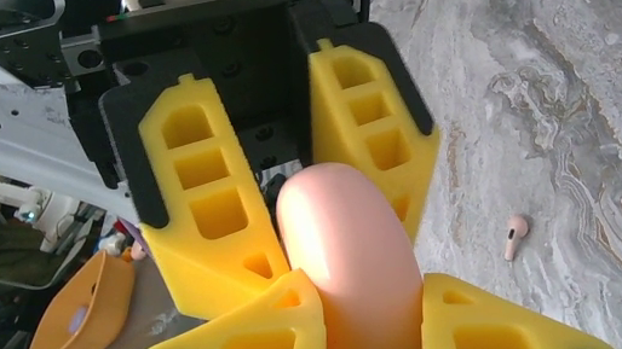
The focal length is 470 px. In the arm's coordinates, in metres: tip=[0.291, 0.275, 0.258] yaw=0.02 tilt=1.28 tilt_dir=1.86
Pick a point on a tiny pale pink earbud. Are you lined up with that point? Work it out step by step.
Tiny pale pink earbud: at (518, 225)
Going straight down, the gripper lands at: (373, 301)
Offset right in the picture ≈ -0.059 m (measured in the arm's xy plane; from this camera angle, the point appears right of the landing spot)
Offset up in the picture ≈ 0.139 m
Picture right, in the arm's axes = (cos(yaw), sin(yaw)) = (cos(0.02), sin(0.02)) = (1.000, 0.020)
Picture up, in the arm's axes = (-sin(yaw), cos(yaw)) = (-0.020, 1.000)
Move = offset right * picture right + offset up * picture up = -0.059 * (1.000, 0.020) + 0.139 * (-0.020, 1.000) = (-0.062, 0.138) m
New position = tip + move = (0.291, 0.275) + (-0.062, 0.138) = (0.229, 0.413) m
Distance to move = sqrt((-0.062)^2 + 0.138^2) = 0.151 m
Lined up (within 0.02 m)? 0.151 >= 0.02, so no
